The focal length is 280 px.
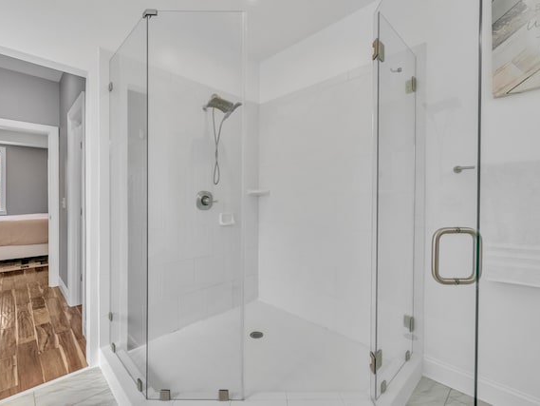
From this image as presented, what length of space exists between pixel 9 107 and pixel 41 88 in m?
0.43

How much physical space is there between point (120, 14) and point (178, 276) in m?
1.72

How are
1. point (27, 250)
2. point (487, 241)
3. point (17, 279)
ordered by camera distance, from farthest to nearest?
point (27, 250)
point (17, 279)
point (487, 241)

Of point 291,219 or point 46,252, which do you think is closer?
point 291,219

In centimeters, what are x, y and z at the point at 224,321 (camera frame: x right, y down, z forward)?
(-25, 65, 153)

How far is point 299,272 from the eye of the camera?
254cm

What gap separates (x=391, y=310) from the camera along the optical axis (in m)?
1.47

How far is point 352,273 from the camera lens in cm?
215

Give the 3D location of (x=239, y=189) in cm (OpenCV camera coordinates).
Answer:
(-17, -7, 155)

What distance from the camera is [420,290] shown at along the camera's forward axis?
55.5 inches

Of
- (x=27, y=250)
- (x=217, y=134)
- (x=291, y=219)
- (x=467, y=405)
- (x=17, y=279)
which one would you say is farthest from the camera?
(x=27, y=250)

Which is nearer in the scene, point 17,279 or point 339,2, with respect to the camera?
point 339,2

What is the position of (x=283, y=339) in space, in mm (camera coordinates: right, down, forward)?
(100, 1024, 2102)

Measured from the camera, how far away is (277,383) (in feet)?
5.15

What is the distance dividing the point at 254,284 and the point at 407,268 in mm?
1715

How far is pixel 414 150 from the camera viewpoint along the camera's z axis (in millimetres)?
1411

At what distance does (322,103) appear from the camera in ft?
7.63

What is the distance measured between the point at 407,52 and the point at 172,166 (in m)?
1.36

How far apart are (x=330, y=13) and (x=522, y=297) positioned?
2.13 m

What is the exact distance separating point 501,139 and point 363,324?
149 centimetres

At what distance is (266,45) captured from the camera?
2.54 metres

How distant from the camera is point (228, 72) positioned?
1.58 metres

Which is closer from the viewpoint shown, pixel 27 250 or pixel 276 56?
pixel 276 56
